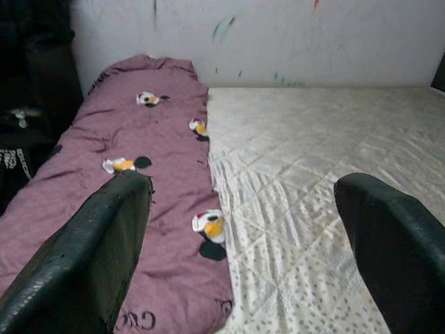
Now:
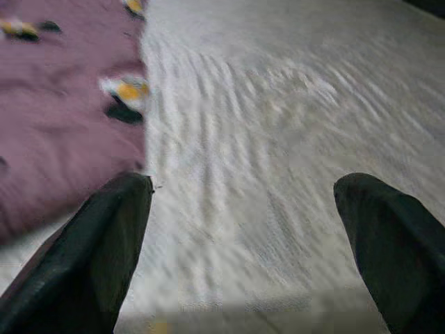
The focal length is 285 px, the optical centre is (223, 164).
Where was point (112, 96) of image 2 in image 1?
[201, 233]
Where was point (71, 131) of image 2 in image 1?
[181, 274]
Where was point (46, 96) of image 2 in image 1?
[155, 236]
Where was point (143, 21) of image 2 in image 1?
[208, 141]
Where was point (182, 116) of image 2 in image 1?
[252, 243]
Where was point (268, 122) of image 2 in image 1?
[322, 248]
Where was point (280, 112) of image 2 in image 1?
[331, 236]
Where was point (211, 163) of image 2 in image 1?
[282, 294]
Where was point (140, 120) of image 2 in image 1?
[224, 255]
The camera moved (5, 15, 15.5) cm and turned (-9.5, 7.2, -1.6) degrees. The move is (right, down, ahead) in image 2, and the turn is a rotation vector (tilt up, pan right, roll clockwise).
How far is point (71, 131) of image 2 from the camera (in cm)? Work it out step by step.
In image 1: (181, 274)
Lens distortion: small
Without the rotation = (181, 274) rotated by (9.5, -7.2, 1.6) degrees = (144, 223)
Parallax in y = 223 - 131 = 92 px
Pixels from centre = 223 - 164 = 59 px
Depth = (focal length * move down - pixels from centre * move ahead) / parallax = (285 * 15 - 59 * 15.5) / 92 = (4275 - 914.5) / 92 = 3360.5 / 92 = 36.5 cm
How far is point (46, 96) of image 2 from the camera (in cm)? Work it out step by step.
In image 1: (155, 236)
Lens distortion: small
Without the rotation = (155, 236) rotated by (9.5, -7.2, 1.6) degrees = (117, 187)
Parallax in y = 187 - 96 = 91 px
Pixels from centre = 187 - 164 = 23 px
Depth = (focal length * move down - pixels from centre * move ahead) / parallax = (285 * 15 - 23 * 15.5) / 91 = (4275 - 356.5) / 91 = 3918.5 / 91 = 43.1 cm
